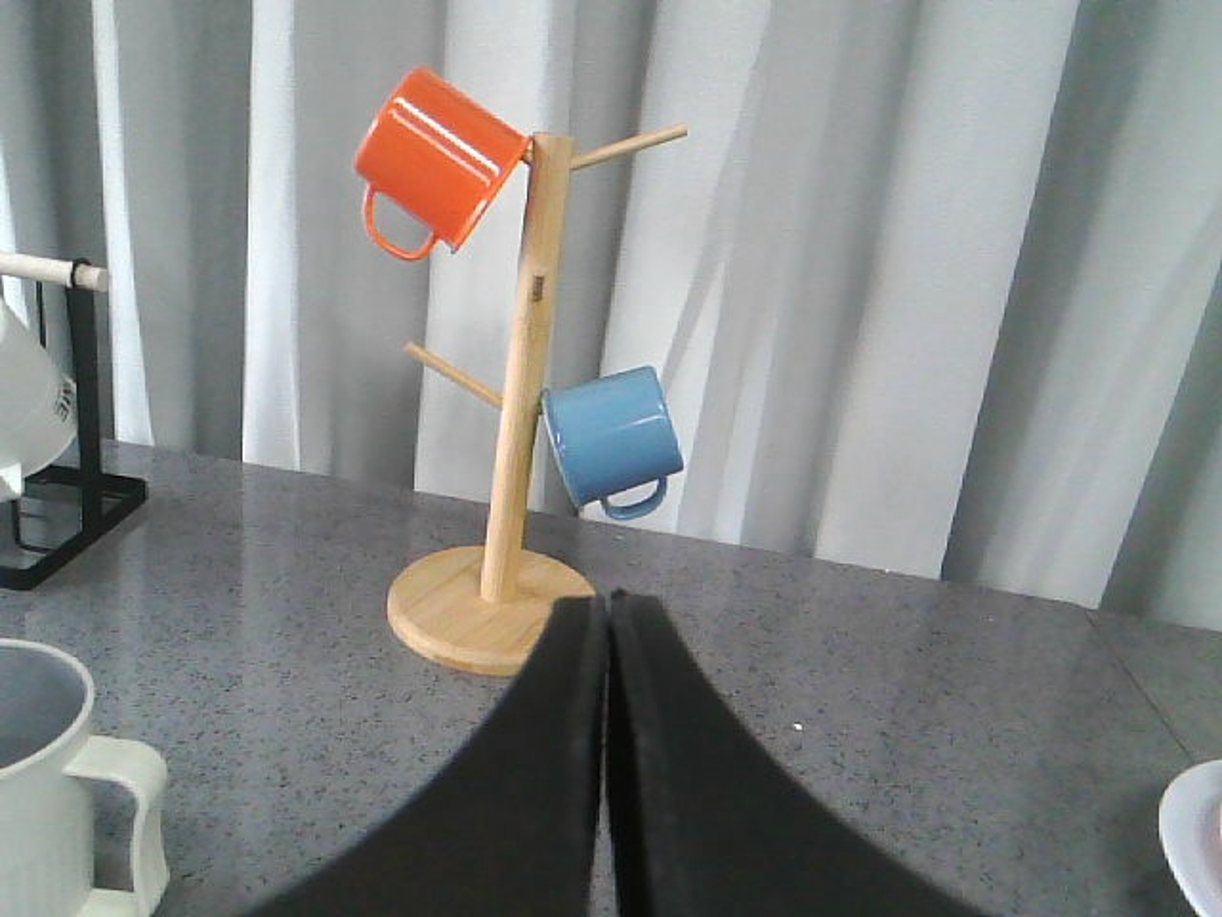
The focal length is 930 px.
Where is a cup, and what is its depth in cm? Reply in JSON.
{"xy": [608, 425], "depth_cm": 51.8}
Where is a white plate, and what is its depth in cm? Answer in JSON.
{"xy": [1190, 810], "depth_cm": 45.1}
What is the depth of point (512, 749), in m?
0.08
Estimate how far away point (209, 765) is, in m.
0.43
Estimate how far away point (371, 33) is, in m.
0.63
